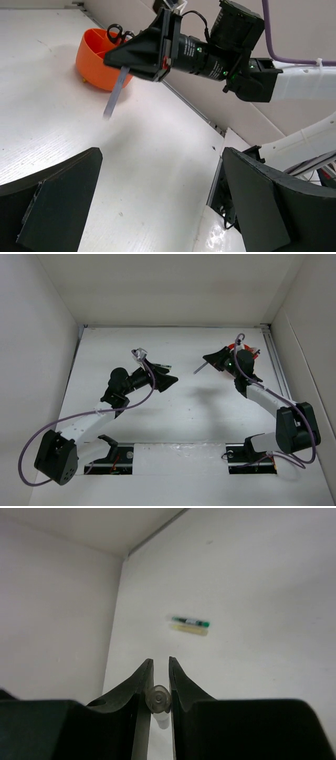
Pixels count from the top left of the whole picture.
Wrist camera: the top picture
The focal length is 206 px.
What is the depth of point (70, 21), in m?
0.646
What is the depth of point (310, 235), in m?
0.062
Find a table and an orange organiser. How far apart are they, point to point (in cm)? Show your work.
Table: at (158, 158), depth: about 50.8 cm
Orange organiser: at (94, 63), depth: about 46.6 cm
Difference in the image plane: about 26.3 cm
Depth difference = 50.8 - 46.6 = 4.2 cm
Total distance = sqrt(difference in the image plane^2 + depth difference^2) = sqrt(26.3^2 + 4.2^2) = 26.6 cm
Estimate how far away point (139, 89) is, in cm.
63.8
